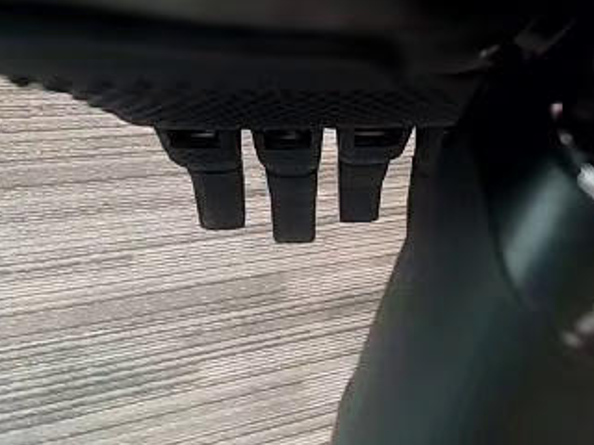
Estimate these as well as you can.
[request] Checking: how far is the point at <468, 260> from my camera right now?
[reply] 2.7 inches
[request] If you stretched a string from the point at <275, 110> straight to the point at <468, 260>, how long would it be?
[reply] 1.4 inches
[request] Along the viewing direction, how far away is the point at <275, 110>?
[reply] 3.2 inches
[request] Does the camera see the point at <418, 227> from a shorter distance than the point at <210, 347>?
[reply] yes
